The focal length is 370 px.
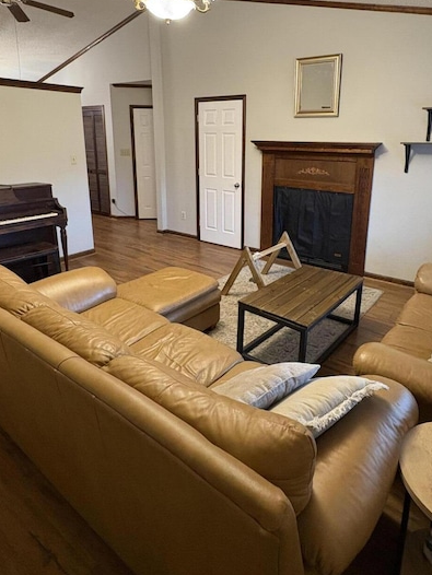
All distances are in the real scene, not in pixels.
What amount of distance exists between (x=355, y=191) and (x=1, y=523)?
3704mm

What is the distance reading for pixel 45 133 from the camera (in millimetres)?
4037

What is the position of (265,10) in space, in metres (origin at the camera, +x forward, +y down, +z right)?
(3.76, -3.22, 0.57)

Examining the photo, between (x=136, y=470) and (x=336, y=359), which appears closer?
(x=136, y=470)

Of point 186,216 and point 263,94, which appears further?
point 186,216

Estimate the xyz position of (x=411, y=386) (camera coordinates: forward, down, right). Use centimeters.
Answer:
(152, 38, 79)

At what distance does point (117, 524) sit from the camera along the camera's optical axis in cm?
138

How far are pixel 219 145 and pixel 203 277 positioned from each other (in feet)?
8.64

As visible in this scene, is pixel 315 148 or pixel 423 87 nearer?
pixel 423 87

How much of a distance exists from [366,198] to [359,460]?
10.5ft

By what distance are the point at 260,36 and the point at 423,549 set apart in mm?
4599

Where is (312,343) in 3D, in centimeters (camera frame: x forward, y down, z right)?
(285, 39, 73)

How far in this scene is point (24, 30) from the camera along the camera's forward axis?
4310 mm

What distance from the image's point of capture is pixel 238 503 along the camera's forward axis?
0.83 meters

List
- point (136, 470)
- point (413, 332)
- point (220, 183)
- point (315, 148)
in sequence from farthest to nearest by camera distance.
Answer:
point (220, 183) > point (315, 148) > point (413, 332) > point (136, 470)

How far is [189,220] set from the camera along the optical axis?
559cm

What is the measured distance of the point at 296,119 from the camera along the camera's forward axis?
4.00 m

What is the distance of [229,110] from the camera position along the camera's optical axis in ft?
14.8

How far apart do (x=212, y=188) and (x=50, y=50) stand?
3.17m

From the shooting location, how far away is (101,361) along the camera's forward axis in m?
1.26

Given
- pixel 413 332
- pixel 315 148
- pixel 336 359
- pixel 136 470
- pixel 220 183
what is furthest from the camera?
pixel 220 183

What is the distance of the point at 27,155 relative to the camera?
3.99m

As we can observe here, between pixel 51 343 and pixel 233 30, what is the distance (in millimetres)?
4440
